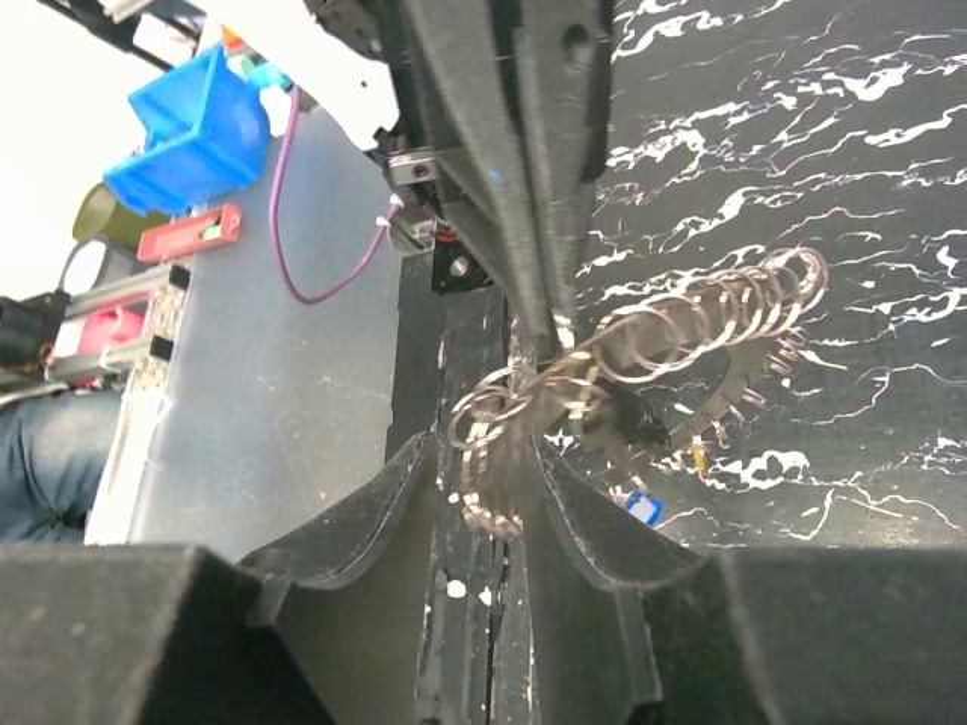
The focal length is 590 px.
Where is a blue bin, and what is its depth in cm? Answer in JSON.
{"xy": [203, 117], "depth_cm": 75.1}
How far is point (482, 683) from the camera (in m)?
0.459
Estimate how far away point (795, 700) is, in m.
0.028
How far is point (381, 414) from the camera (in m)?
0.589
